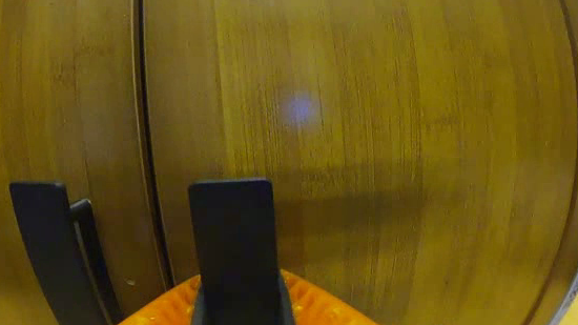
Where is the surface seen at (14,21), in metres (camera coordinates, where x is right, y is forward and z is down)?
(-0.145, 0.122, -0.082)

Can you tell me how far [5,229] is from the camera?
0.474 ft

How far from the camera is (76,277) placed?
0.119 m

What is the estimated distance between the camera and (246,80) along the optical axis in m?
0.138

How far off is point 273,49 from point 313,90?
0.086ft

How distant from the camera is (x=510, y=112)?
0.499 feet

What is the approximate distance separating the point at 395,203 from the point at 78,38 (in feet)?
0.573

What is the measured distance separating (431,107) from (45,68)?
0.614 feet

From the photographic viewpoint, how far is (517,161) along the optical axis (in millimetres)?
157

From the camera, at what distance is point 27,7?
12.2cm

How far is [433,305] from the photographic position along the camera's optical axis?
0.562 feet

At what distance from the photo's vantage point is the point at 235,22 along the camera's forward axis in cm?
13.4

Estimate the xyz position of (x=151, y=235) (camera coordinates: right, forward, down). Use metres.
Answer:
(-0.063, 0.148, 0.040)

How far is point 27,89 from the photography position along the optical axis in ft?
0.426

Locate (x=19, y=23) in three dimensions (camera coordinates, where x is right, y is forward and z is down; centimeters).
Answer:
(-14.1, 12.3, -8.0)

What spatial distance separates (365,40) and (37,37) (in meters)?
0.162

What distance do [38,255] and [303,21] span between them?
0.548 ft

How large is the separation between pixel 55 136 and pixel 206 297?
110 millimetres
